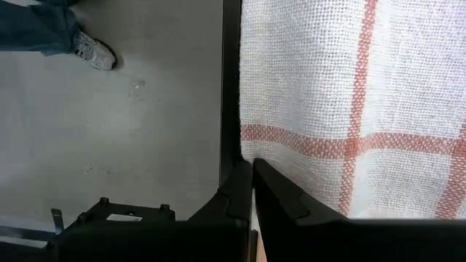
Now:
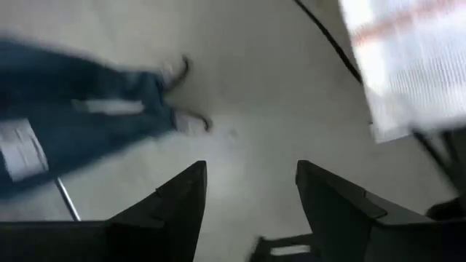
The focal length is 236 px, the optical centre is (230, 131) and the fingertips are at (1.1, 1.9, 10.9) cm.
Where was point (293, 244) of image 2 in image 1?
[130, 213]
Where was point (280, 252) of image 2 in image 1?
[115, 217]
